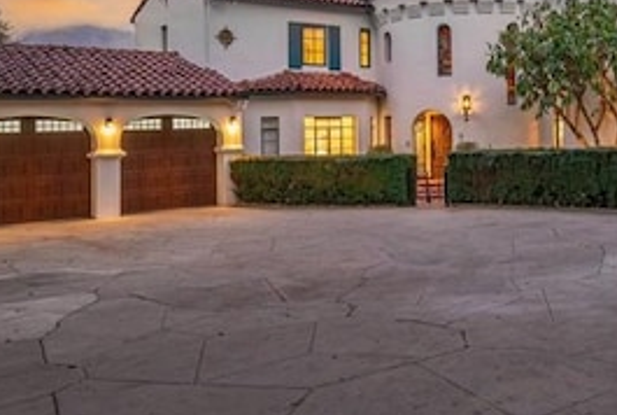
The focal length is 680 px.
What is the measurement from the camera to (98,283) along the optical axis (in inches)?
380

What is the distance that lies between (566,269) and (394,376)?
4510 mm

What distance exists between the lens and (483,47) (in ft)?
72.7

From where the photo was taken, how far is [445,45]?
22.8 metres

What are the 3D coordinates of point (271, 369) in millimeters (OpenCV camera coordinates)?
(-222, 1179, 5278)

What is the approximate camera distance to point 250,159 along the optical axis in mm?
20991

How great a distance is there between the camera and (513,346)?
5.29 metres

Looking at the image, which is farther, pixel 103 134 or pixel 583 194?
pixel 103 134

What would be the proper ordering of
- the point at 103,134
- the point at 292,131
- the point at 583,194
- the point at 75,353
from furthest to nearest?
the point at 292,131 > the point at 103,134 > the point at 583,194 > the point at 75,353

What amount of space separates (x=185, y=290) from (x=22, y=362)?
278 cm

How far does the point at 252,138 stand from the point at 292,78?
2390mm

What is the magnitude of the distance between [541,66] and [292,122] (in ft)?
27.3

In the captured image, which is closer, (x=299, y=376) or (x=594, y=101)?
(x=299, y=376)

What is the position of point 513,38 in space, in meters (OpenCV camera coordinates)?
(6.31, -5.19, 20.00)

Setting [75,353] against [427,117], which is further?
[427,117]

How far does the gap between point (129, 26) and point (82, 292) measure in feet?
75.0

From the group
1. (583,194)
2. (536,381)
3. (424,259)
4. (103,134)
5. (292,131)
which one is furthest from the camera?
(292,131)

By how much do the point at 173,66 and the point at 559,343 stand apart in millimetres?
18258

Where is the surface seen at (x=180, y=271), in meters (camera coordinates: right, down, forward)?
(-1.65, 0.86, 10.11)

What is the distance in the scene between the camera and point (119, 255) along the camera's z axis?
1225cm

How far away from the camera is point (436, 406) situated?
418cm

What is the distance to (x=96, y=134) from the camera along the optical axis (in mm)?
18841

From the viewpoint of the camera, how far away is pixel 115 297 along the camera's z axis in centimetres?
857
